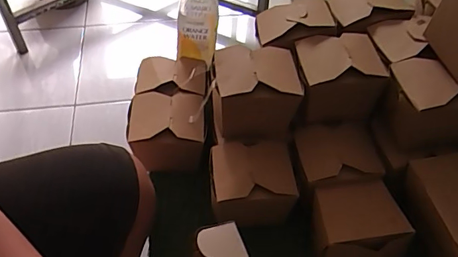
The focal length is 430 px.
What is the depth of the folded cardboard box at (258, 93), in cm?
54.3
